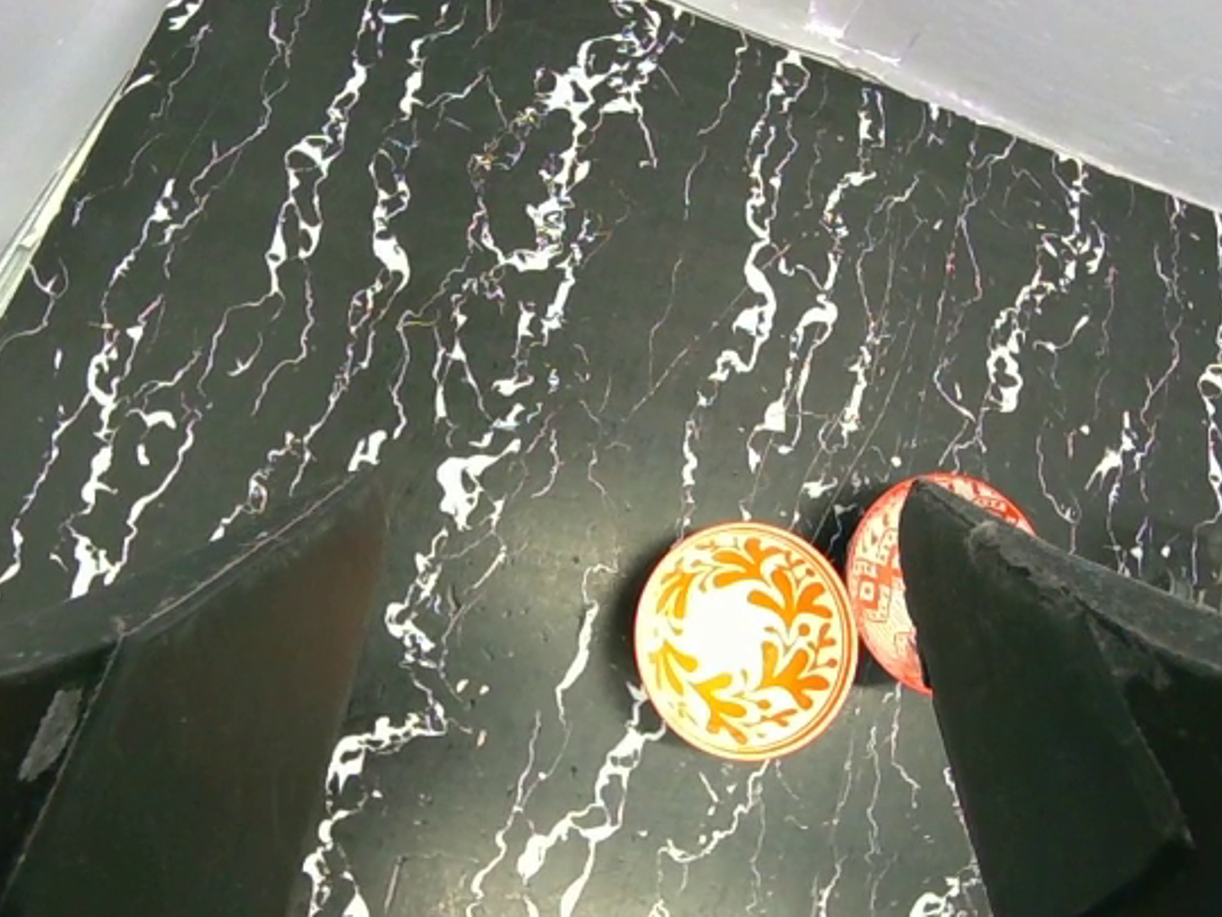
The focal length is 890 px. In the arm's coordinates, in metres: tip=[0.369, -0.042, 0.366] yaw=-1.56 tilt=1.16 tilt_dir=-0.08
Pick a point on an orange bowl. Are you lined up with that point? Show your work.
Orange bowl: pixel (743, 616)
Going straight down, the gripper lands at: (511, 589)
Error right in the image ≈ 0.125 m
Error up in the image ≈ -0.012 m
Image right, in the arm's axes = (cos(yaw), sin(yaw)) = (cos(-1.56), sin(-1.56)) = (0.011, -1.000)
Image up, in the arm's axes = (-sin(yaw), cos(yaw)) = (1.000, 0.011)
Move = error right × image right + error up × image up = 0.125 × (0.011, -1.000) + (-0.012) × (1.000, 0.011) = (-0.011, -0.125) m
Goal = tip + move = (0.369, -0.042) + (-0.011, -0.125) = (0.358, -0.167) m
Length of the move = √((-0.011)² + (-0.125)²) = 0.125 m
Lined up (within 0.02 m)? 0.125 ≥ 0.02, so no
